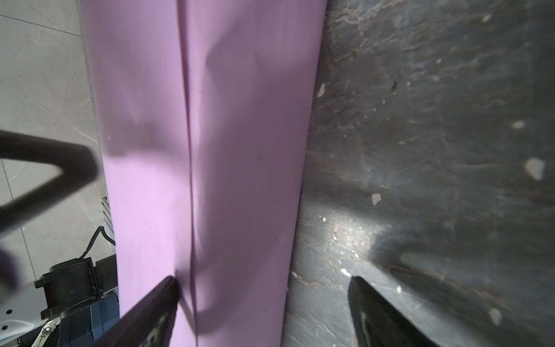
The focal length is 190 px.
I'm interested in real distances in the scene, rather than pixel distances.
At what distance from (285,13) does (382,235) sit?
10.8 centimetres

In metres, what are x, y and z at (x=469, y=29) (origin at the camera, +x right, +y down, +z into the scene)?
(0.074, -0.049, 0.071)

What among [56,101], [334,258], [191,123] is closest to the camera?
[191,123]

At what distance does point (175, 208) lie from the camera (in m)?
0.084

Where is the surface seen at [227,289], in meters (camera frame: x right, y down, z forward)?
(-0.019, 0.053, 0.096)

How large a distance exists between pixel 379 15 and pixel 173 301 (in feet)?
0.496

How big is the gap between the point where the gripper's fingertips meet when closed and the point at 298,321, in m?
0.082

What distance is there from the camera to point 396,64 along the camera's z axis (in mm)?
86

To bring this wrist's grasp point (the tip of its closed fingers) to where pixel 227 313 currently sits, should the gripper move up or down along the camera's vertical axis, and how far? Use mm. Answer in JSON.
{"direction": "down", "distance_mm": 17}

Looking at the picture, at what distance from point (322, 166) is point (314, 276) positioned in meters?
0.071

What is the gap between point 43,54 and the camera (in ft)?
1.609

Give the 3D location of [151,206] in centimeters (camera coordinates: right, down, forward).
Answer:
(-5.8, 1.6, 9.9)

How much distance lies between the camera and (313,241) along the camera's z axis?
12.8 centimetres

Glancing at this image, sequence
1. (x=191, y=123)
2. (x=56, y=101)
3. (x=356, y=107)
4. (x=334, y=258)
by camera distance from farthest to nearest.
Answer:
1. (x=56, y=101)
2. (x=334, y=258)
3. (x=356, y=107)
4. (x=191, y=123)

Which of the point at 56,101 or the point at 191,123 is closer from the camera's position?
the point at 191,123

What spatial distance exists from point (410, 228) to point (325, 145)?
0.056m

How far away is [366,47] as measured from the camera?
9.2cm

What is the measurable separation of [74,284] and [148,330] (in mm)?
436

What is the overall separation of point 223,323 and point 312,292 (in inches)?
2.56

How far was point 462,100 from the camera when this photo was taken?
0.245ft

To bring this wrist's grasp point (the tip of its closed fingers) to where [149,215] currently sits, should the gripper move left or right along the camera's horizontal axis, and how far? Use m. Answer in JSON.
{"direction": "left", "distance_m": 0.060}

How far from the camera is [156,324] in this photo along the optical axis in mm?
76

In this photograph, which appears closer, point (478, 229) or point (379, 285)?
point (478, 229)

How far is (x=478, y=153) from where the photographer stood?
7.4cm

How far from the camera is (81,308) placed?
35.5cm

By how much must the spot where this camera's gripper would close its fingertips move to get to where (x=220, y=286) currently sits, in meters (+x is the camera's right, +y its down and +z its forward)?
(-0.021, 0.000, -0.002)

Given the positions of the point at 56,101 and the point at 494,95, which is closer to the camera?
the point at 494,95
